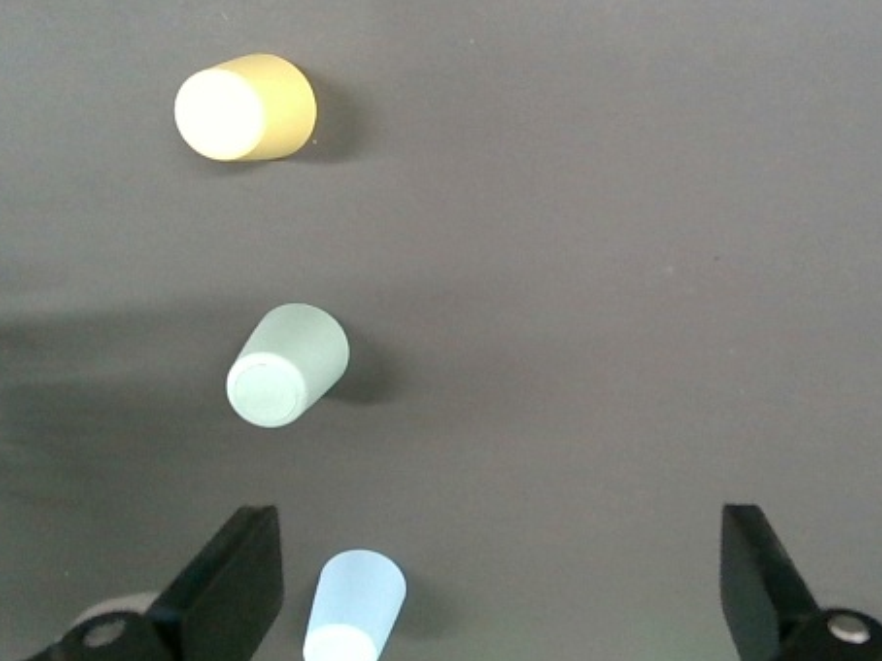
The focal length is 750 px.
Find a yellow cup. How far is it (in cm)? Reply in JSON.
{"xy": [247, 107], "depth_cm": 46.9}
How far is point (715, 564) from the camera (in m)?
0.659
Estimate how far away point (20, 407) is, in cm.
61.0
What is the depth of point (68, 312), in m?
0.589
